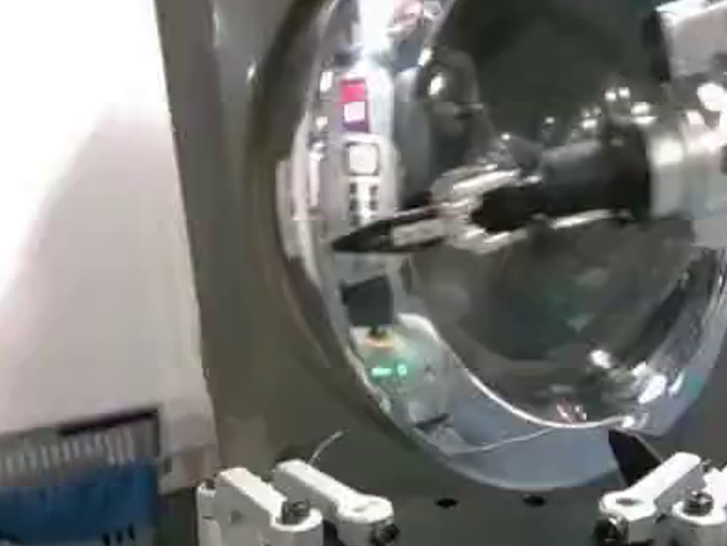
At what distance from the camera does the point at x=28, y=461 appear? 1115 millimetres
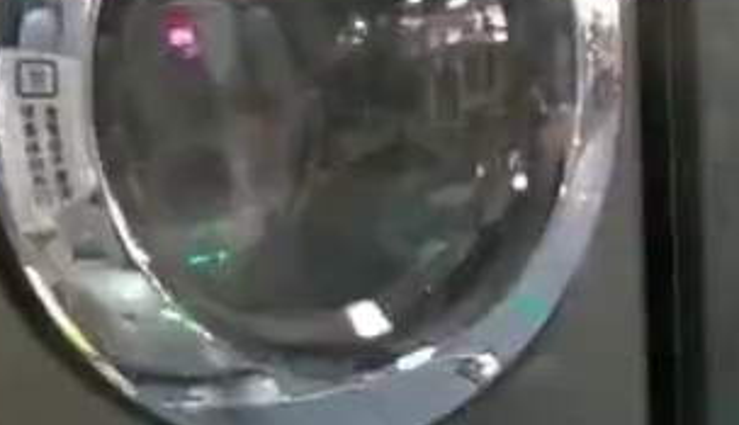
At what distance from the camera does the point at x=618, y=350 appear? 875 millimetres
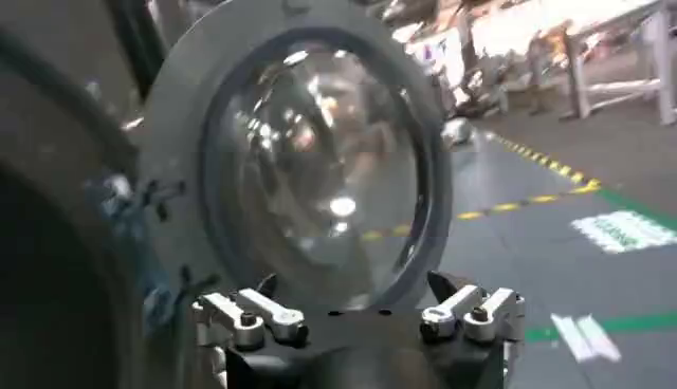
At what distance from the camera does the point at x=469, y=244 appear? 1520 millimetres
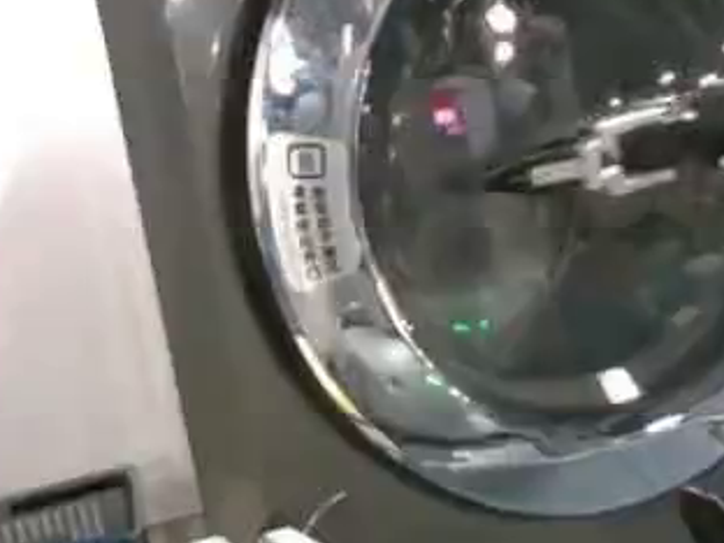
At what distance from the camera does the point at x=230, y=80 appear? 559 millimetres
